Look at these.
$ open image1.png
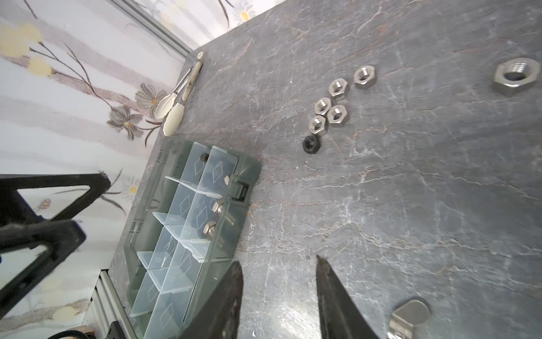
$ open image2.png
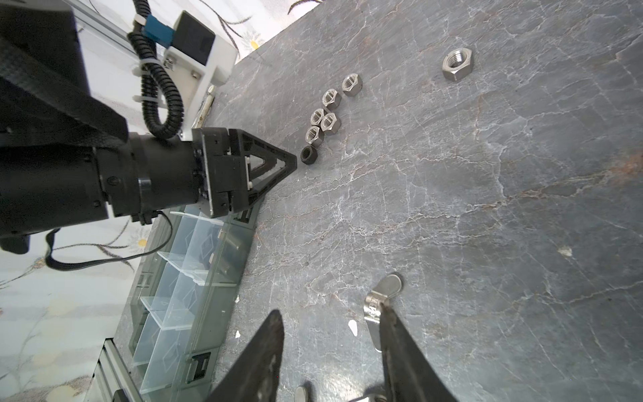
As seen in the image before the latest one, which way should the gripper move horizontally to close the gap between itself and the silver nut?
right
